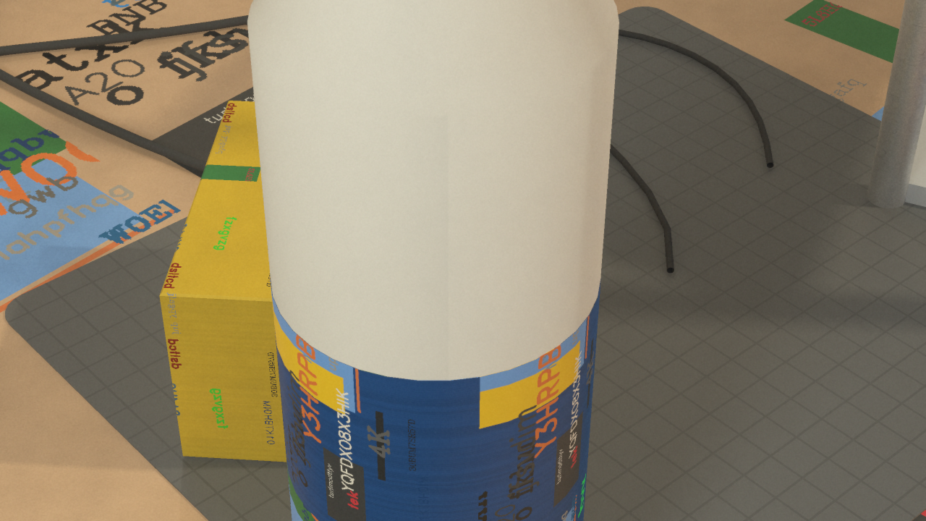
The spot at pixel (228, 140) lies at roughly 62 cm from the camera.
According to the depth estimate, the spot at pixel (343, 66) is 35 cm from the camera.
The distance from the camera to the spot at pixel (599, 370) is 63 cm.
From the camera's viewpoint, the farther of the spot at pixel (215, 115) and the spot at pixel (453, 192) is the spot at pixel (215, 115).
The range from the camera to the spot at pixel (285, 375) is 43 cm.
